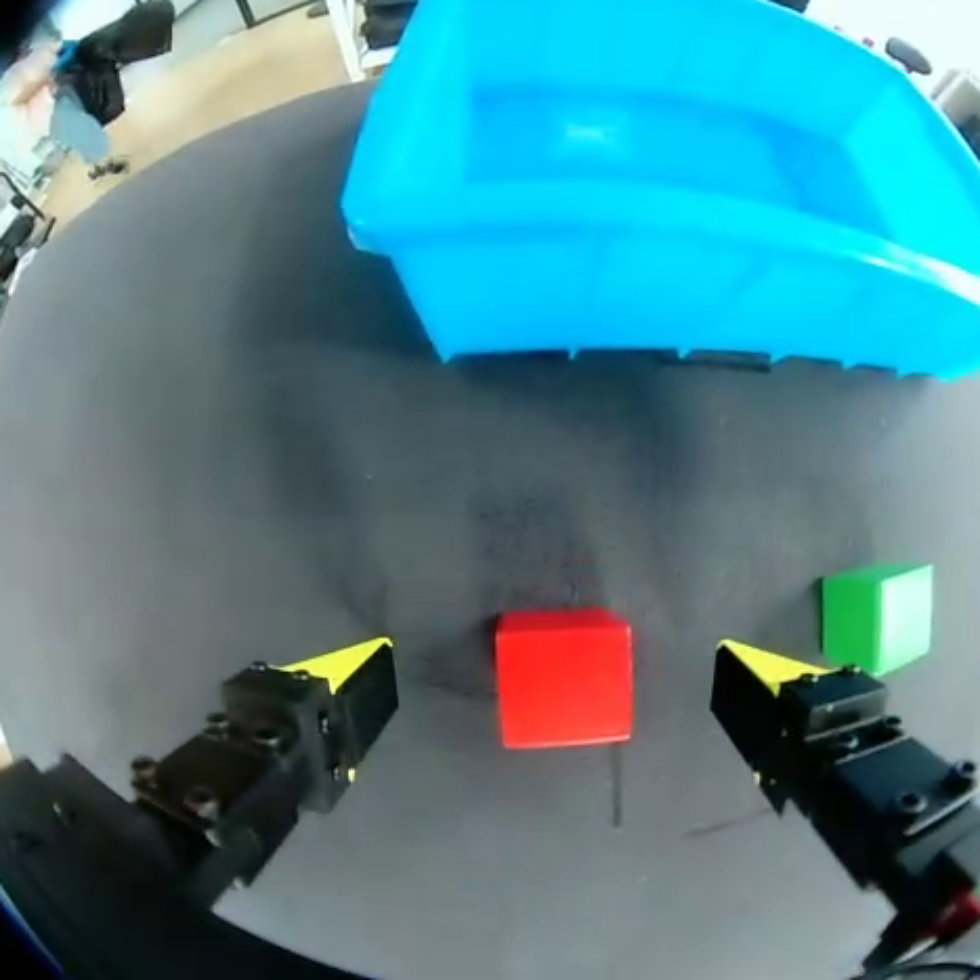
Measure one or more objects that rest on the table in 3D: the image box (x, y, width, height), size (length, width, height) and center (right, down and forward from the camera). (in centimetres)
- red cube: [495, 609, 139, 140], [3.1, 2.9, 2.8], [1.7, 4.5, 10.3] cm

